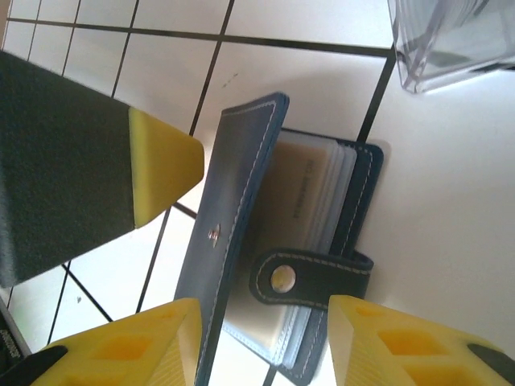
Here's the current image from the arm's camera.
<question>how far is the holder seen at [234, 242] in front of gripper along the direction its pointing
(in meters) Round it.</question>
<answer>0.01 meters</answer>
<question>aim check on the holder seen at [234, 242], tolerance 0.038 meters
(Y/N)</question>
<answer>Y</answer>
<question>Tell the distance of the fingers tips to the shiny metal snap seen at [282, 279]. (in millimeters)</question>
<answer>17 millimeters</answer>
